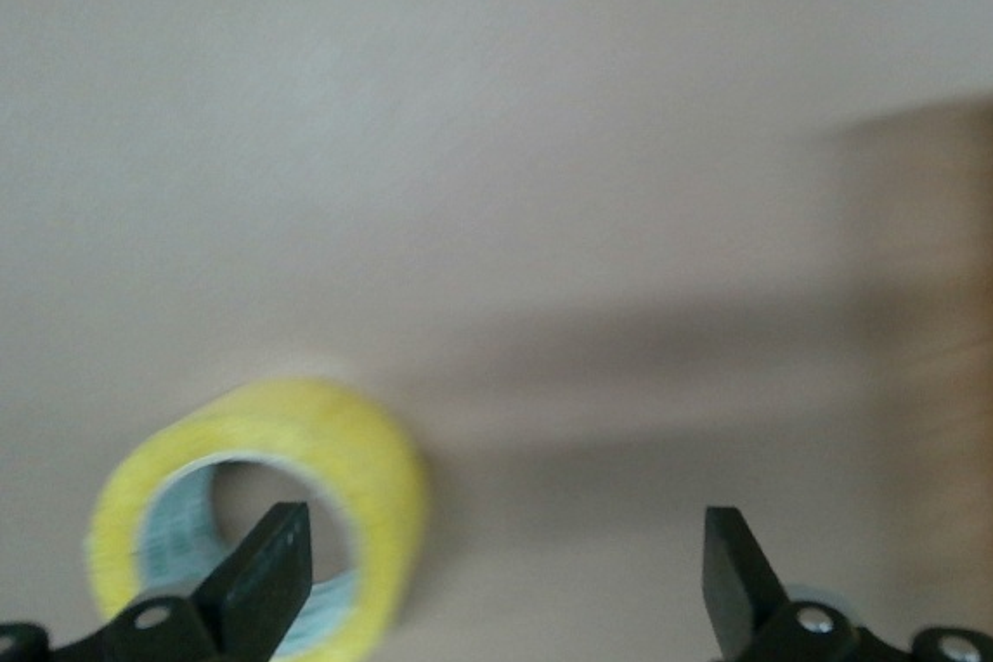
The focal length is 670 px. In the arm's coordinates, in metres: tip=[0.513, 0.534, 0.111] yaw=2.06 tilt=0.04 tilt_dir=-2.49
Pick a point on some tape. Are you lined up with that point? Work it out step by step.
Tape: pixel (156, 539)
Spot straight below the gripper: (533, 396)
Error right in the picture ≈ -0.134 m
Error up in the picture ≈ -0.037 m
Picture right, in the arm's axes = (cos(yaw), sin(yaw)) = (cos(2.06), sin(2.06)) = (-0.470, 0.883)
Picture up, in the arm's axes = (-sin(yaw), cos(yaw)) = (-0.883, -0.470)
Move = error right * picture right + error up * picture up = -0.134 * (-0.470, 0.883) + (-0.037) * (-0.883, -0.470) = (0.096, -0.101) m
New position = tip + move = (0.513, 0.534) + (0.096, -0.101) = (0.609, 0.433) m
Distance to move = sqrt(0.096^2 + (-0.101)^2) = 0.139 m
Lined up (within 0.02 m)? 0.139 >= 0.02, so no
